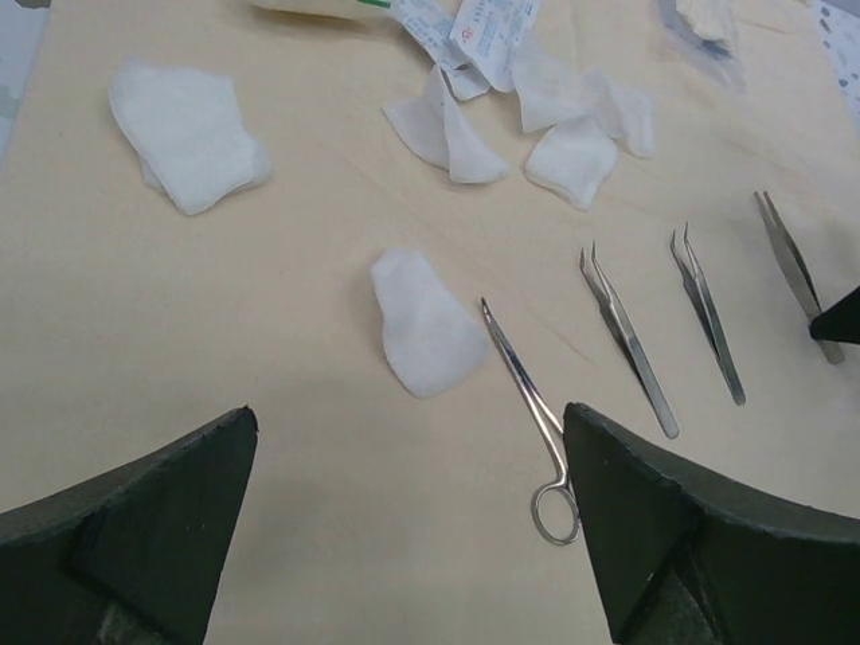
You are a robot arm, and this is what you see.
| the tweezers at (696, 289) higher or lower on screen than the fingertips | Higher. |
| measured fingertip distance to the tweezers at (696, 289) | 25.9 cm. |
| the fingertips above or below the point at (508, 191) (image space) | Below. |
